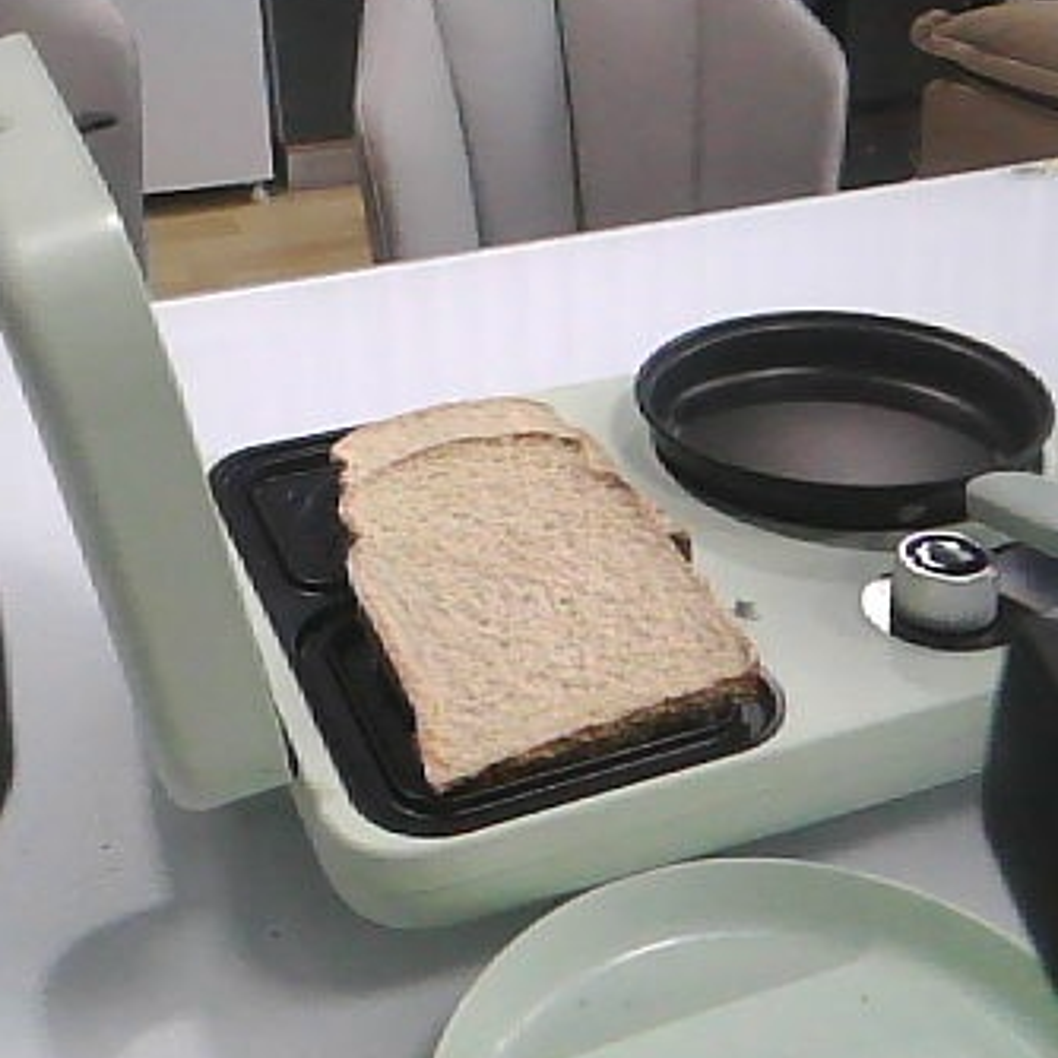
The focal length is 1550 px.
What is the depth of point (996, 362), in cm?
65.4
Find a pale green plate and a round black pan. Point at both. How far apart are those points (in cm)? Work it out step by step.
Pale green plate: at (717, 1012), depth ≈ 43.2 cm
Round black pan: at (837, 422), depth ≈ 65.2 cm
Gap in the image plane ≈ 17.1 cm
Depth gap = 65.2 − 43.2 = 22.0 cm
Straight-line distance = √(gap in the image plane² + depth gap²) = √(17.1² + 22.0²) = 27.9 cm
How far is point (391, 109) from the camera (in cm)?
136.7
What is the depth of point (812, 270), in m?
0.965
